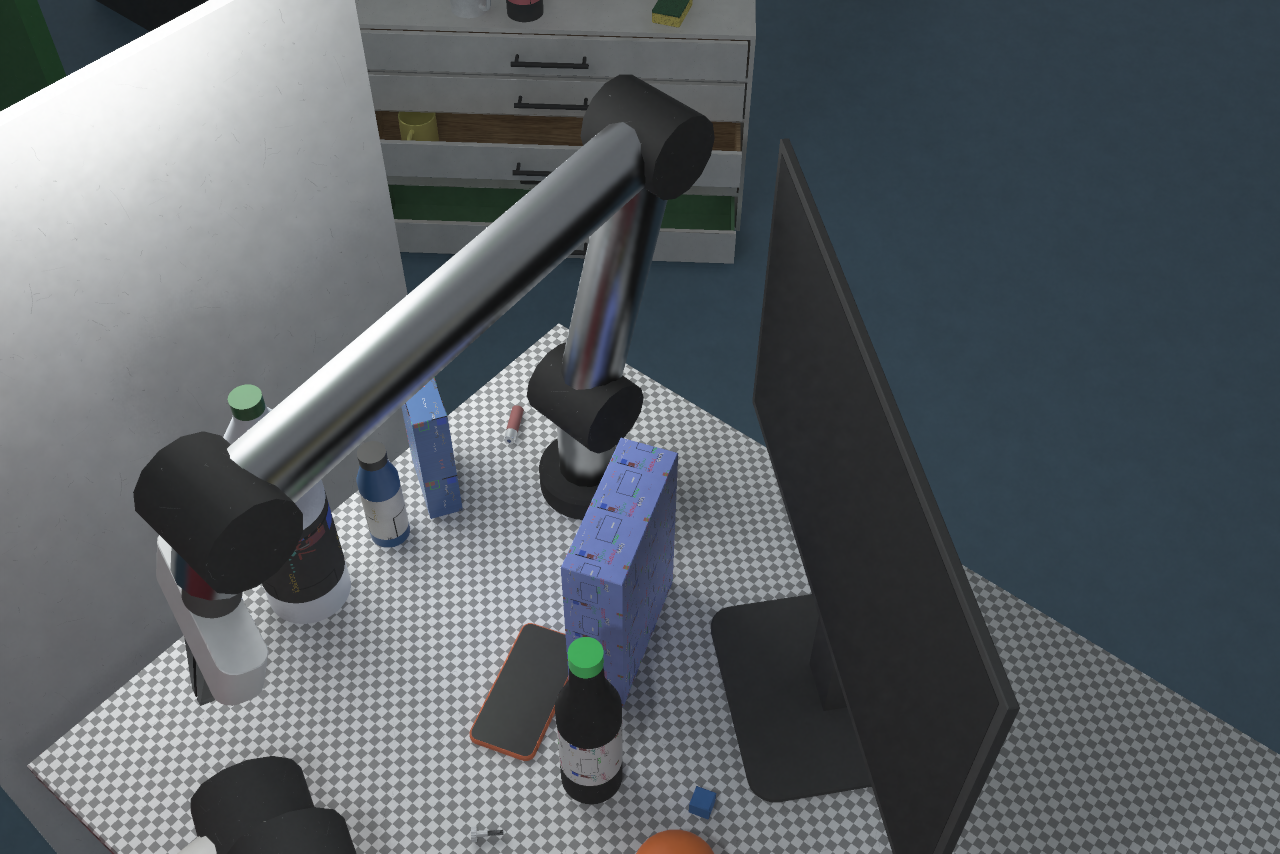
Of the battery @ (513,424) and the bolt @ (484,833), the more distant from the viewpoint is the battery.
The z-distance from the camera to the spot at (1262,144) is 3.29m.
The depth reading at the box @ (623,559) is 1.17m.
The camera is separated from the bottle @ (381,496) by 1.37m.
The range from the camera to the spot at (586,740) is 1.15m.
